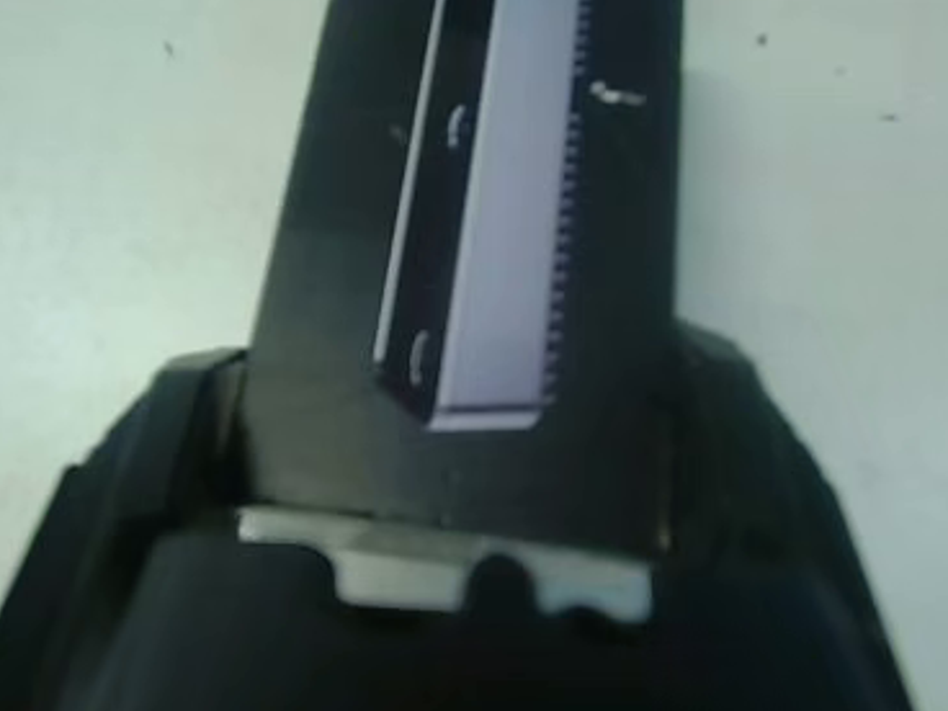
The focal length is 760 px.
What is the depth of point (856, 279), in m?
0.150
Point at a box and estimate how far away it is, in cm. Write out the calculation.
Pixel: (462, 359)
Endpoints: (292, 173), (673, 221)
Span in pixels = √((673 − 292)² + (221 − 173)²) = 384 px
Real span ≈ 5.2 cm
Distance = focal length × real span ÷ span in pixels = 760 × 5.2 ÷ 384 = 10.3 cm
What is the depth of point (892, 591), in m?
0.139
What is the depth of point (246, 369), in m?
0.095
